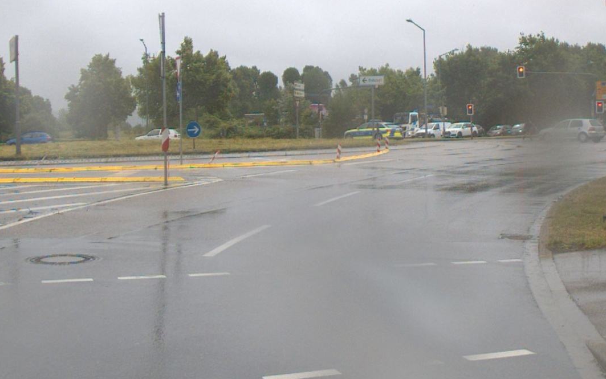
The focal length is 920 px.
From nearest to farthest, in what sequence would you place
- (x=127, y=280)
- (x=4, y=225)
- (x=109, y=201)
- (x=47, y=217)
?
(x=127, y=280) → (x=4, y=225) → (x=47, y=217) → (x=109, y=201)

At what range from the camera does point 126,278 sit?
349 inches

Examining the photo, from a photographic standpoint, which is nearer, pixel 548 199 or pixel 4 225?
pixel 4 225

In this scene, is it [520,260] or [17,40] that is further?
[17,40]

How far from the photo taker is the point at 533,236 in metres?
12.3

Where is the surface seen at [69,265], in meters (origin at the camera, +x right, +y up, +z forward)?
(-2.47, -0.76, 9.85)

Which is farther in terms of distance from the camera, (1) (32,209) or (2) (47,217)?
(1) (32,209)

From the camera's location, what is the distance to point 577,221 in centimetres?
1251

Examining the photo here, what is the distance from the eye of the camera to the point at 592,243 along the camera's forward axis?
10.9 metres

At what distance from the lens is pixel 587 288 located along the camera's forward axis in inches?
335

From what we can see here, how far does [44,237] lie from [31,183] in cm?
1013

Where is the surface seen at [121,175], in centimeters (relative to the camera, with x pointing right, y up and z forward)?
(-474, 37, 2421)

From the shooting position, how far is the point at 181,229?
20849 millimetres

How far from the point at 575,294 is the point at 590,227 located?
4.07 m

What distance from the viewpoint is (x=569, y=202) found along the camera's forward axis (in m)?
14.9

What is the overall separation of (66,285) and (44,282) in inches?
9.0

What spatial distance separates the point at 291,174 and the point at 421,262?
14.4 m

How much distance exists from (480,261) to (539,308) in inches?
102

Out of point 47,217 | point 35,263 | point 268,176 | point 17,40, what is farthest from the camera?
point 17,40

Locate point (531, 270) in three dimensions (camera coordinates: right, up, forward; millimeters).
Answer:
(2379, -803, 9610)

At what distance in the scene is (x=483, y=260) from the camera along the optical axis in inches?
397

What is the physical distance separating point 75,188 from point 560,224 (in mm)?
11462

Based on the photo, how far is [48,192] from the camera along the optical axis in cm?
1861
